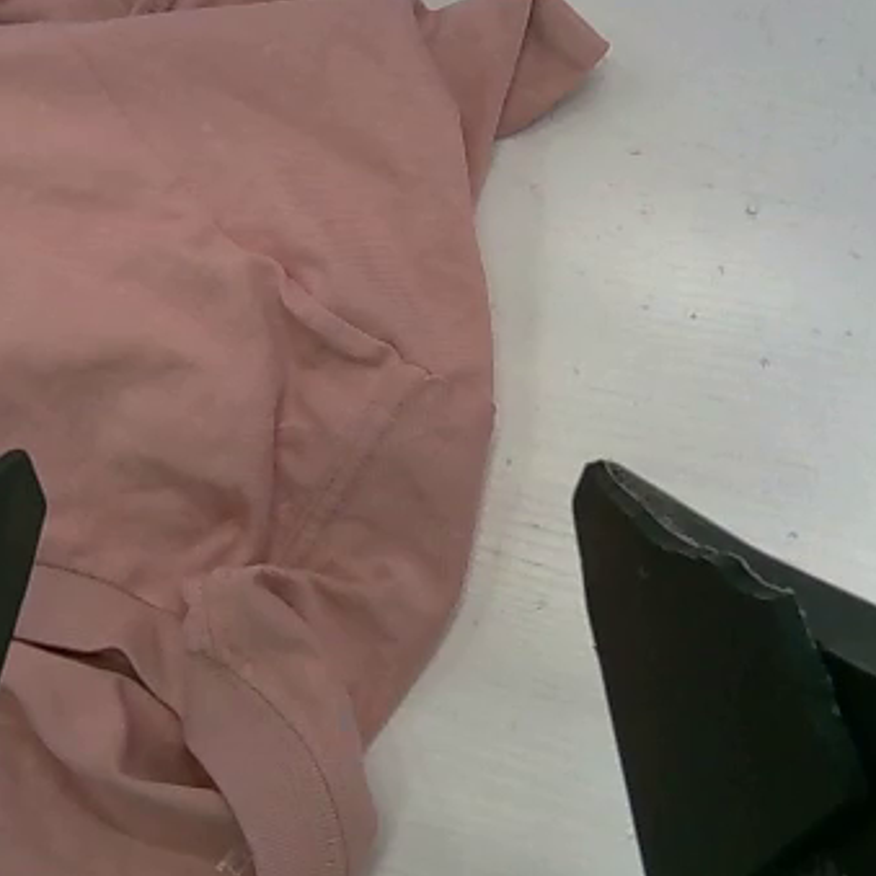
| sideways offset of the dusty-pink fabric t-shirt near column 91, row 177 from fingertips | Left 7.4cm. |
| the dusty-pink fabric t-shirt depth along approach from the fingertips | 16.3cm. |
